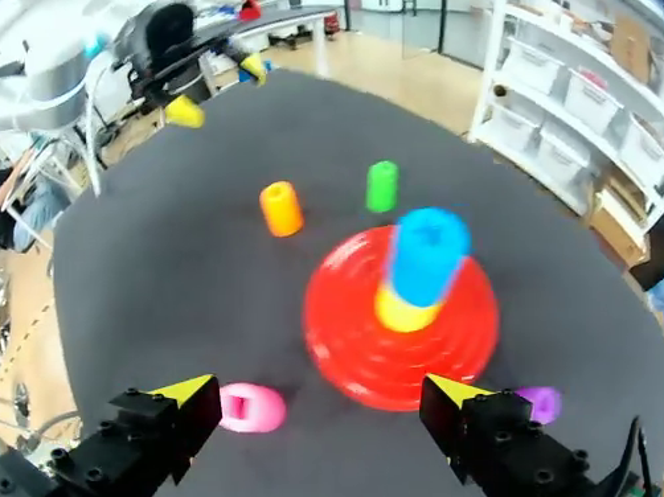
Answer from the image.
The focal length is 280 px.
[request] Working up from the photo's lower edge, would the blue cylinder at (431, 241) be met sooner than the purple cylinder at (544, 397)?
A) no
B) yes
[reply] A)
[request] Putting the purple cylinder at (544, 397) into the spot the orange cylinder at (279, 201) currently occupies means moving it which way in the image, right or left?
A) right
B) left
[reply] B)
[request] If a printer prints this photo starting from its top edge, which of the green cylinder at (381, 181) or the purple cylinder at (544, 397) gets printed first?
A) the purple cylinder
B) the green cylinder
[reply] B)
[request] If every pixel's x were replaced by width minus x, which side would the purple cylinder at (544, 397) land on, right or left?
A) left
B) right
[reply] A)
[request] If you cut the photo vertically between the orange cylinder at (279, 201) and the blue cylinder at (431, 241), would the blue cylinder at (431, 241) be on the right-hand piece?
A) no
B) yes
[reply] B)
